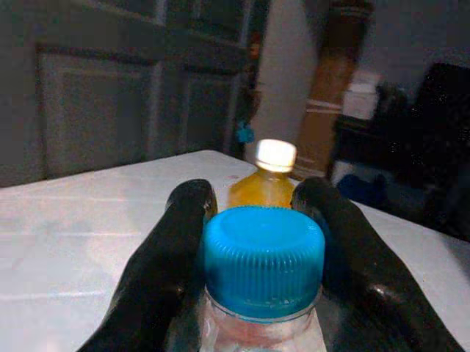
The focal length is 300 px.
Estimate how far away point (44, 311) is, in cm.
29.3
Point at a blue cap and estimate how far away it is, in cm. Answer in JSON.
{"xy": [265, 252], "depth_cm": 6.4}
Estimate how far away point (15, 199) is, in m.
0.476
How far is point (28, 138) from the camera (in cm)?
50.4
